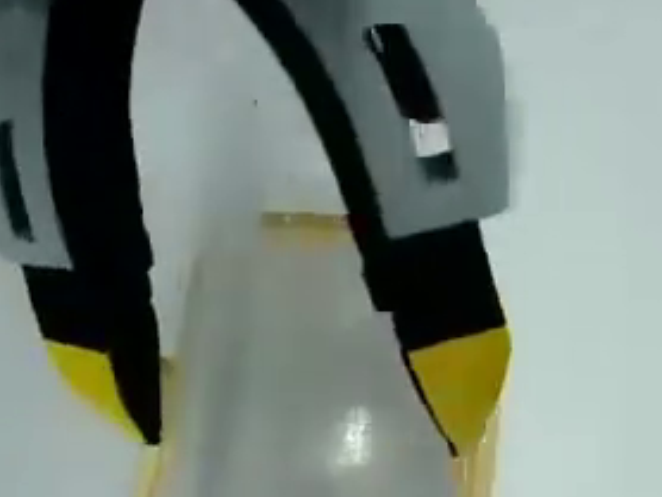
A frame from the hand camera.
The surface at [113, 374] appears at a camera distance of 10.8 centimeters.
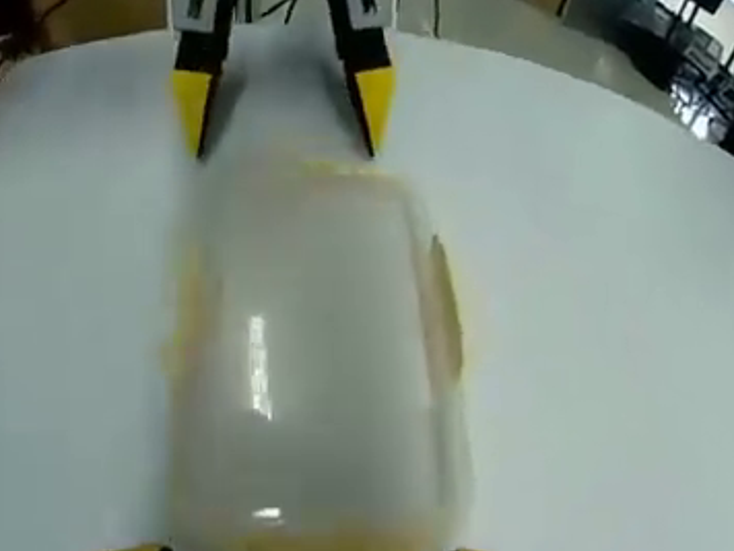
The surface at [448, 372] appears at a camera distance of 17.7 centimeters.
